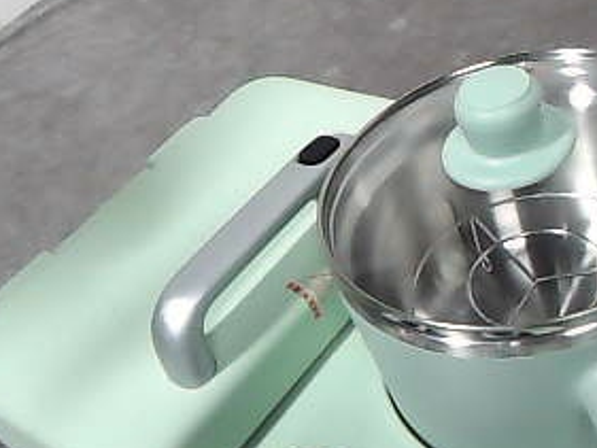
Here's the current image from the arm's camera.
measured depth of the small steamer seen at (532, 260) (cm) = 37.7
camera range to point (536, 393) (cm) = 31.7
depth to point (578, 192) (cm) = 37.3
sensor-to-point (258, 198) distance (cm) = 43.0
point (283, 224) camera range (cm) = 42.6
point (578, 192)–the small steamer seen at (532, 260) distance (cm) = 3.3
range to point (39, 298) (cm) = 49.2
